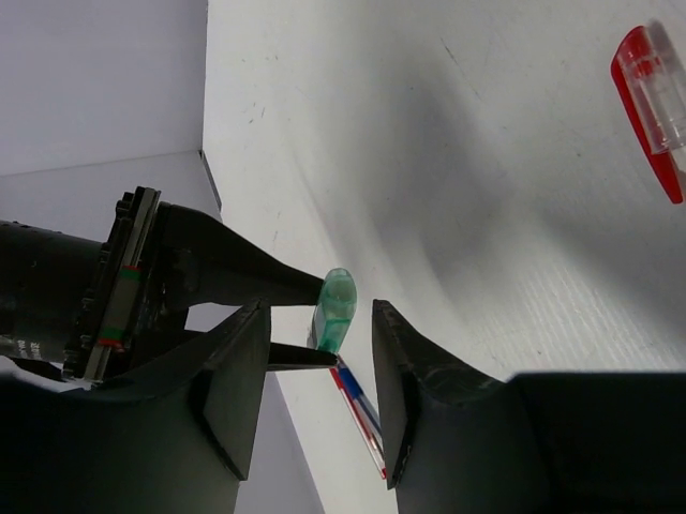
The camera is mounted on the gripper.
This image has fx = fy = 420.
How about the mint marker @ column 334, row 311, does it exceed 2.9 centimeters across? No
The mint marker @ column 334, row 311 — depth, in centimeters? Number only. 15.4
